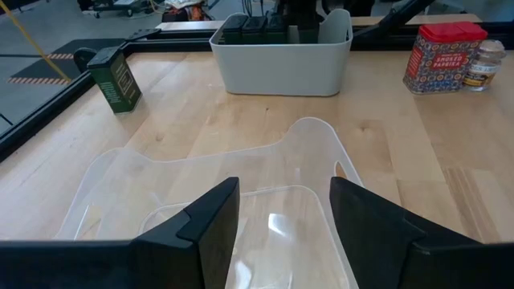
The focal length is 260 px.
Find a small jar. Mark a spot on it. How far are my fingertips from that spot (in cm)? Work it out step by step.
Where the fingertips would meet: at (283, 192), depth ≈ 11.0 cm
Small jar: at (486, 63), depth ≈ 33.2 cm
Ahead = object depth − fingertip depth = 33.2 − 11.0 = 22.2 cm
Right of the fingertips ≈ 28.2 cm
Down from the fingertips ≈ -12.6 cm
Total distance = √(ahead² + right² + down²) = √(22.2² + 28.2² + (-12.6)²) = 38.0 cm
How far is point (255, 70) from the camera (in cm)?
36.3
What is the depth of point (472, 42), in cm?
31.5
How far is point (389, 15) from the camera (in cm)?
45.4
